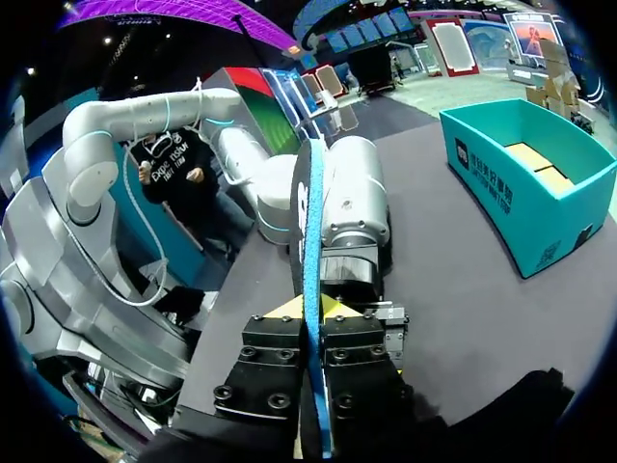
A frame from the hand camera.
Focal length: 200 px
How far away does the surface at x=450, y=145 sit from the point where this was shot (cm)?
36.9
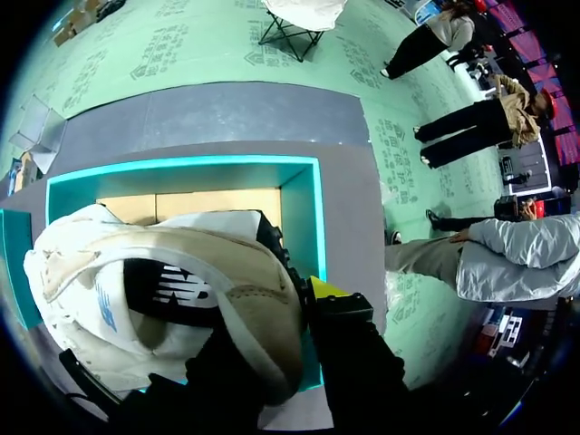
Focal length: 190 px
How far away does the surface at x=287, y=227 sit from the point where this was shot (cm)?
28.3
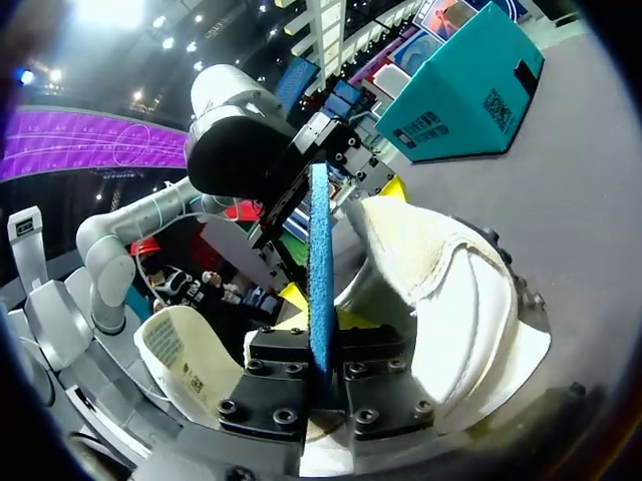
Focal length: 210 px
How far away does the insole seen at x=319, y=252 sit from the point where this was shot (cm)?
8.0
